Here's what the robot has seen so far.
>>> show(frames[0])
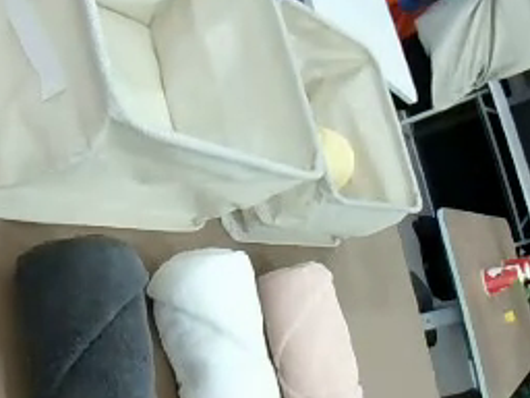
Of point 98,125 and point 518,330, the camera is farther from point 518,330.
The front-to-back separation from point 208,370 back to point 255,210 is 7.5 inches.
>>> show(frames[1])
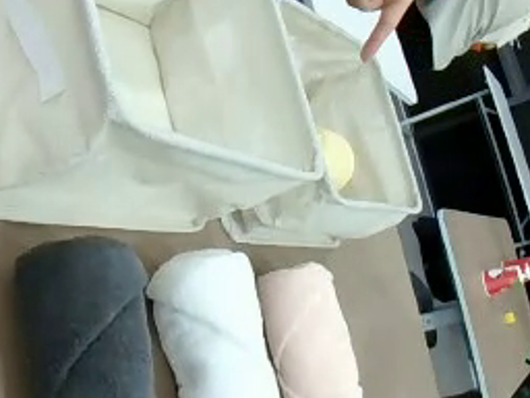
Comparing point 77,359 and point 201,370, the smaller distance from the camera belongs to point 77,359.
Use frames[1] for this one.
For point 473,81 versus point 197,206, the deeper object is point 473,81.
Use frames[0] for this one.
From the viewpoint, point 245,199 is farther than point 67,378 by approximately 8.7 inches.
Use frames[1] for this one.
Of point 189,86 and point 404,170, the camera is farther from point 404,170.
